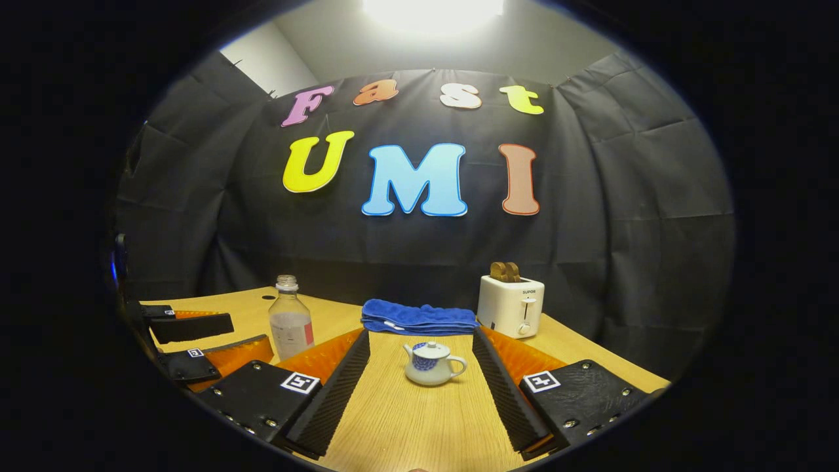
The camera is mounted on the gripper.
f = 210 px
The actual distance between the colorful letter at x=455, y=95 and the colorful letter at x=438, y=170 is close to 514 mm.
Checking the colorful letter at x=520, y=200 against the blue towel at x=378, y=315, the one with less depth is the blue towel.
